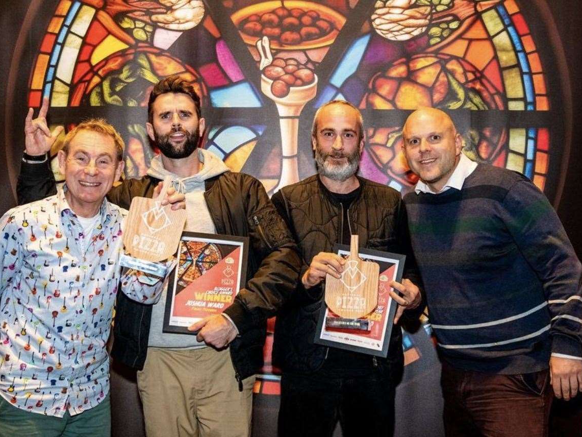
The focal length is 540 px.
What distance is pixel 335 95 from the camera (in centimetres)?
319

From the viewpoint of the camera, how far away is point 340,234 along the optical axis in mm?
2522

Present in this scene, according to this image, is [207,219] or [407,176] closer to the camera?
[207,219]

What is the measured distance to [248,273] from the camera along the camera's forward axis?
8.06 feet

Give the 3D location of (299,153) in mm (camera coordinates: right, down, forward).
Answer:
(51, -383, 3210)

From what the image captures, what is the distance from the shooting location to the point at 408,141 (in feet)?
8.02

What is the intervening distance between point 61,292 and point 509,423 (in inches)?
71.4

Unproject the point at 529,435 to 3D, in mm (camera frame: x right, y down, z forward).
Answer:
(947, 863, 2182)

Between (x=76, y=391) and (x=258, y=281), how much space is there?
0.80 metres

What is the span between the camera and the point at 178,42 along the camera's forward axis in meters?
3.21

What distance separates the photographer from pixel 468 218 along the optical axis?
89.9 inches

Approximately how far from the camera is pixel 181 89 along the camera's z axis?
98.3 inches

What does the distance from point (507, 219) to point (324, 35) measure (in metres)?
1.60

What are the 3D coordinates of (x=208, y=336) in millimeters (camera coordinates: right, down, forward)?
(-325, 464, 2145)

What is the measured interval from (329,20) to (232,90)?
0.70 metres

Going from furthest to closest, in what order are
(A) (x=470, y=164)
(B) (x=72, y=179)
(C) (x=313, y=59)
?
(C) (x=313, y=59)
(A) (x=470, y=164)
(B) (x=72, y=179)

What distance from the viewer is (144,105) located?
3.23m

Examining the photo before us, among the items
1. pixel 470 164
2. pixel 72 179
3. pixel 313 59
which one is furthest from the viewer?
pixel 313 59

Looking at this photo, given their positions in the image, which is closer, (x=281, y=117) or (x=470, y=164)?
(x=470, y=164)

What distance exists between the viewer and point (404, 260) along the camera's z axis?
7.83 feet

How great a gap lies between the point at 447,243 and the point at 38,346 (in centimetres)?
166

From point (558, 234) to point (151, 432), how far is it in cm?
186

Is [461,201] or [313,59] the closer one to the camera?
[461,201]
